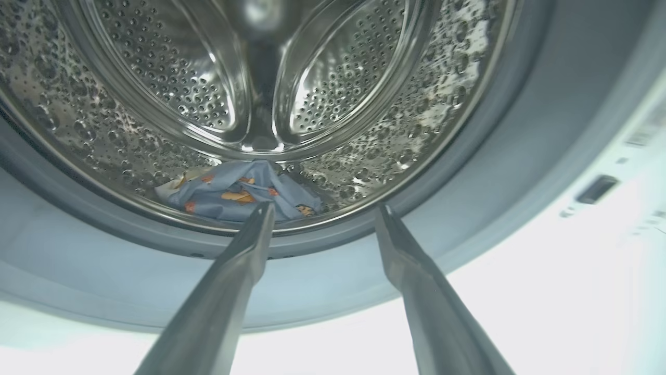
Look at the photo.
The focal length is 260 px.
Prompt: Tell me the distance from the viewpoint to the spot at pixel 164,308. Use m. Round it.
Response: Approx. 0.18 m

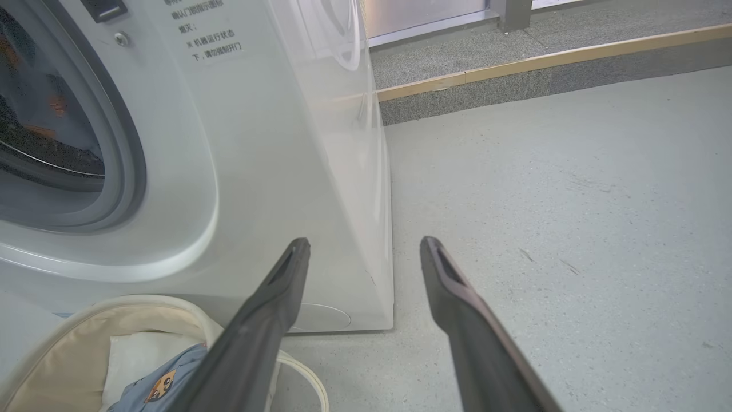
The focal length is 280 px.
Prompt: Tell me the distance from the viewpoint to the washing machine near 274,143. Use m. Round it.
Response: Approx. 0.19 m

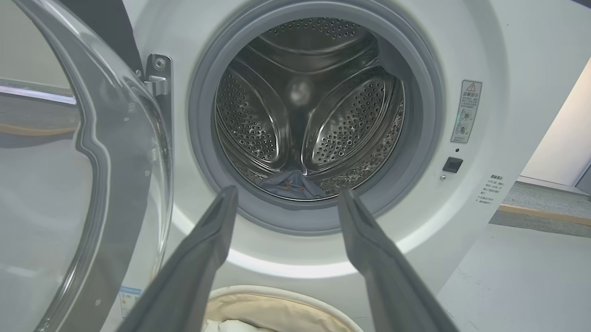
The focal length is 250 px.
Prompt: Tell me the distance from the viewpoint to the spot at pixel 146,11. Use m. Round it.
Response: Approx. 0.25 m

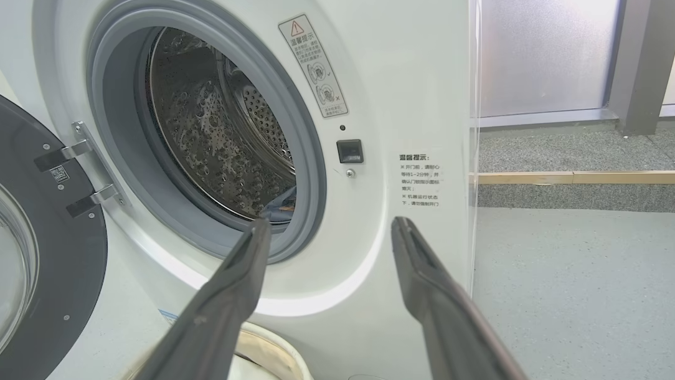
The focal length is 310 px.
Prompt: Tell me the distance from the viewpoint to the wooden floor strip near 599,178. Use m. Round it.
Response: Approx. 0.79 m

